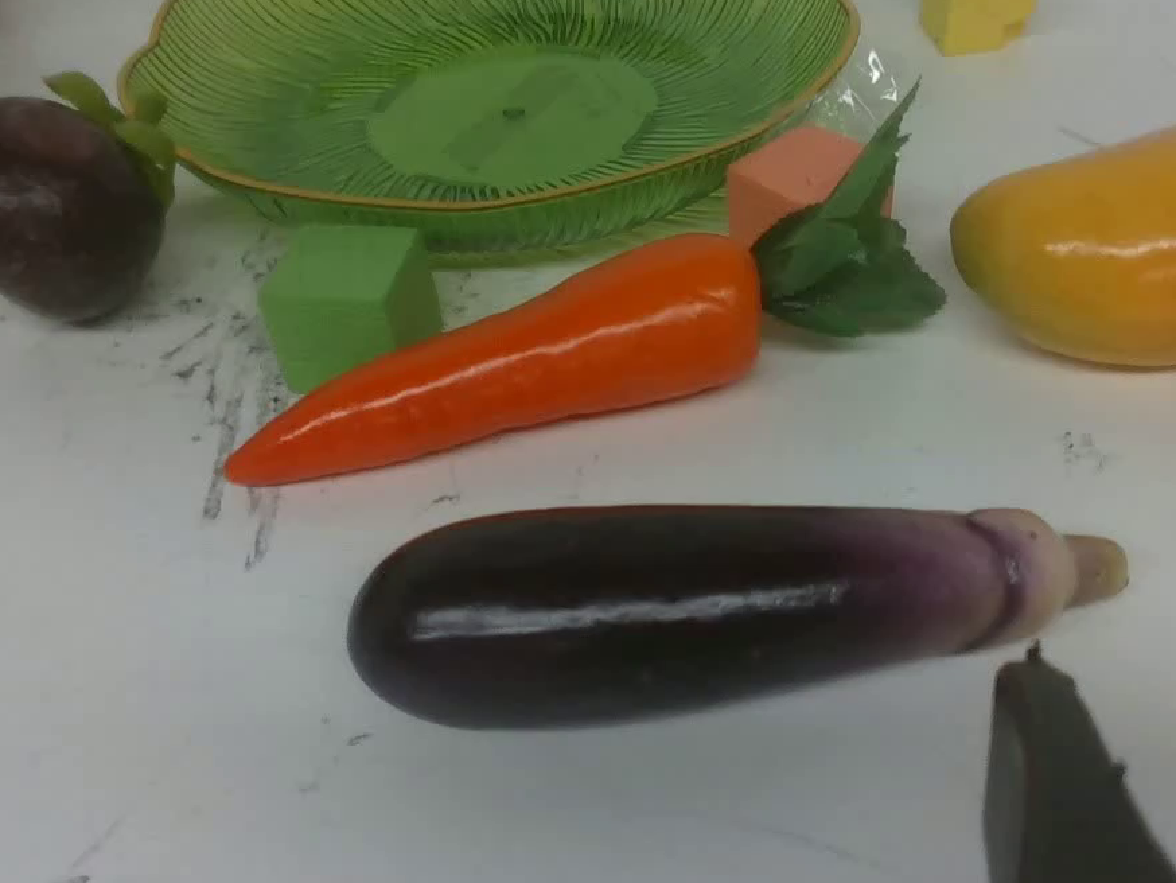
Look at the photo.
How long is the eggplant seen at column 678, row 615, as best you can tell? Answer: Around 16.8 cm, longest side.
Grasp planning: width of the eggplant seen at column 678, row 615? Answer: That'd be about 3.9 cm.
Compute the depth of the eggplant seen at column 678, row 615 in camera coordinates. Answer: I'd say 23.7 cm.
